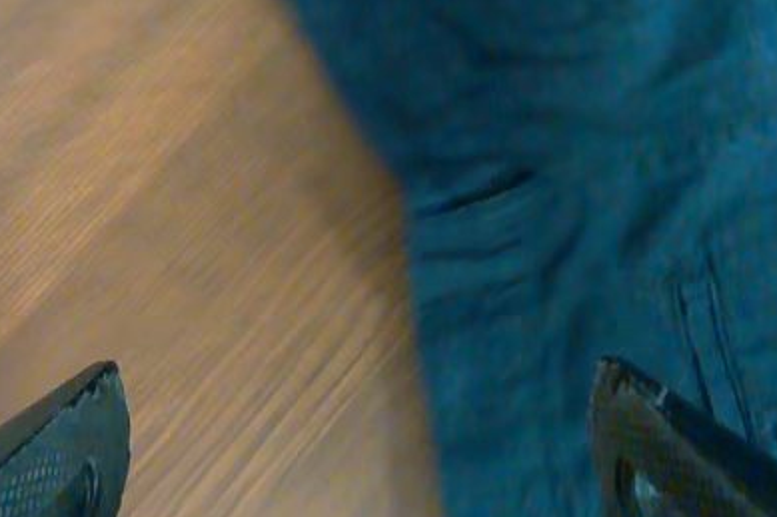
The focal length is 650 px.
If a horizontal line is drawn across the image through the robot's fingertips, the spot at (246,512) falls below it.
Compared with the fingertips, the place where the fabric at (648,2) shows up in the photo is higher.
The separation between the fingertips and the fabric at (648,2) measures 0.197 m.
